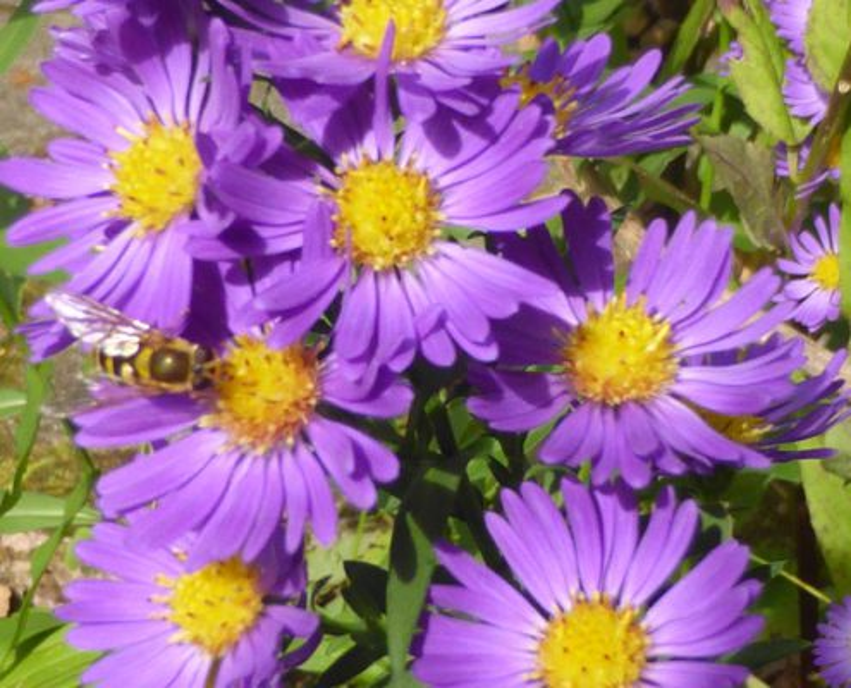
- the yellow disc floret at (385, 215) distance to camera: 17 cm.
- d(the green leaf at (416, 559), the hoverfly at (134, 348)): 3 cm.
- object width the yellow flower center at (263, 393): 1 cm.
